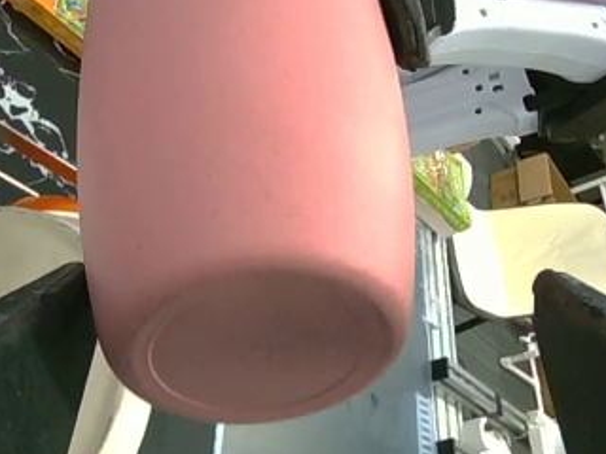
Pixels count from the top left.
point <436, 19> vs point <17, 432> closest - point <17, 432>
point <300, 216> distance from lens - 116 mm
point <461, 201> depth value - 1159 mm
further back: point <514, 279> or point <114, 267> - point <514, 279>
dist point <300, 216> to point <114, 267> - 32 mm
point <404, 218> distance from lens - 132 mm
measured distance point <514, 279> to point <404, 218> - 2275 mm
